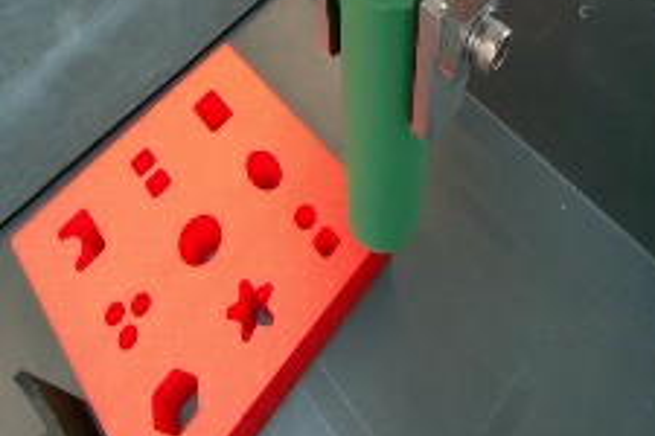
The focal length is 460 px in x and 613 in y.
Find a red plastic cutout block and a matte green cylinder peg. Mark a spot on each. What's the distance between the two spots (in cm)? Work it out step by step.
Red plastic cutout block: pixel (176, 271), depth ≈ 35.8 cm
Matte green cylinder peg: pixel (388, 82), depth ≈ 13.4 cm
Gap in the image plane ≈ 17.6 cm
Depth gap = 35.8 - 13.4 = 22.4 cm
Distance = √(gap in the image plane² + depth gap²) = √(17.6² + 22.4²) = 28.5 cm
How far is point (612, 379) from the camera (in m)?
0.359
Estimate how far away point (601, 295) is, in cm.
38.7
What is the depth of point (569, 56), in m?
0.375
